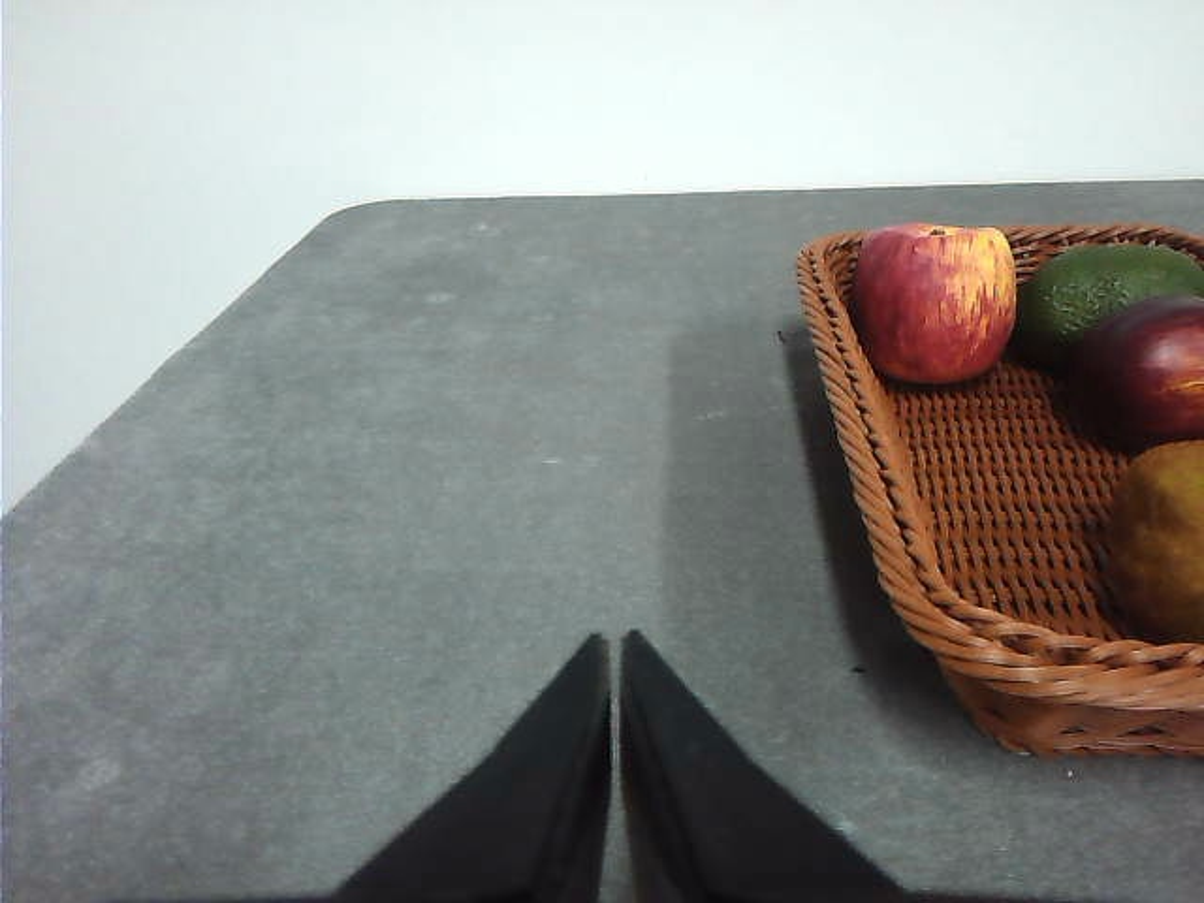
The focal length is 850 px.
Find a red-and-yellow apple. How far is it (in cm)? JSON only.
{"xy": [935, 303], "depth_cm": 35.8}
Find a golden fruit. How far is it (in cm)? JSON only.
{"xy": [1159, 542], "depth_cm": 24.6}
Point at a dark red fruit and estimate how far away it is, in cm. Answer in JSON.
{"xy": [1148, 367], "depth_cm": 31.7}
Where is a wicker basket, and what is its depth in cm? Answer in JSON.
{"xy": [885, 488], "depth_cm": 25.6}
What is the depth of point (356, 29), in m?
0.650
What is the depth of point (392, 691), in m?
0.269
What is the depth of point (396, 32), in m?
0.651
